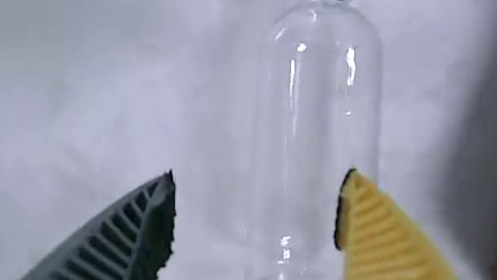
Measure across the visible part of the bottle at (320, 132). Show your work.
True size ≈ 4.7 cm
Edges: (255, 128), (377, 136)
Size in pixels = √((377 − 255)² + (136 − 128)²) = 122 px
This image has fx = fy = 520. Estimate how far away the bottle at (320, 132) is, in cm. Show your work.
Depth = focal length × true size / size in pixels = 520 × 4.7 / 122 = 20.0 cm
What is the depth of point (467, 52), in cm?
20.4
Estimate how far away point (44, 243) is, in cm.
18.7
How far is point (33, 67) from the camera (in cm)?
18.7
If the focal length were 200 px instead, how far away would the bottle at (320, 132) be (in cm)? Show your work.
Depth = focal length × true size / size in pixels = 200 × 4.7 / 122 = 7.7 cm
